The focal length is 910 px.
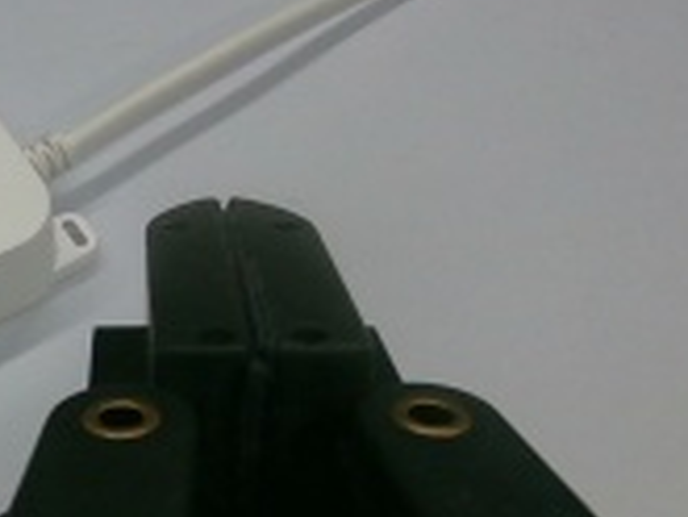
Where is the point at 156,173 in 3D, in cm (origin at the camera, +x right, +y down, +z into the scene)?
(-6.0, -2.8, 28.7)

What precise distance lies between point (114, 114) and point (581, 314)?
0.154 m

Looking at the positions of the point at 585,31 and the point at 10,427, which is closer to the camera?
the point at 10,427

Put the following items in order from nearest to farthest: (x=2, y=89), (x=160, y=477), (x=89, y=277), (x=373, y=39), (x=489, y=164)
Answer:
(x=160, y=477) → (x=89, y=277) → (x=2, y=89) → (x=489, y=164) → (x=373, y=39)

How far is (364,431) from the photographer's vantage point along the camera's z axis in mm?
77

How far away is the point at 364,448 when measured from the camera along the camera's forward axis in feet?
0.251

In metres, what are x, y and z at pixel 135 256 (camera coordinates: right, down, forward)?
(-0.063, -0.001, 0.267)

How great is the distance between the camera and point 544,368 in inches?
10.88

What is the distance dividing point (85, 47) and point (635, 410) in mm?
212

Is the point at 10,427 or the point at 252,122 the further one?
the point at 252,122

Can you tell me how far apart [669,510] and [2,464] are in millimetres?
177

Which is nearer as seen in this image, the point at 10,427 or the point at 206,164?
the point at 10,427

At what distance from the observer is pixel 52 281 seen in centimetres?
25.0

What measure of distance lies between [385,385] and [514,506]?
0.019 meters

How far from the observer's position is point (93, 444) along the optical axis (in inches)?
2.79

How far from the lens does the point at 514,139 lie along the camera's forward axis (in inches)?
13.04

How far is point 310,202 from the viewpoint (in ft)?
0.966

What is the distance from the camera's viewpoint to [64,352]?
9.51 inches

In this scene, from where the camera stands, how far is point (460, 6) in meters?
0.368

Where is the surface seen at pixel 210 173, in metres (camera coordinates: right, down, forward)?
(-0.044, -0.028, 0.292)

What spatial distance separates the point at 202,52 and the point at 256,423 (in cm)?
22.9

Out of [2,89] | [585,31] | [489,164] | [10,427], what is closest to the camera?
[10,427]
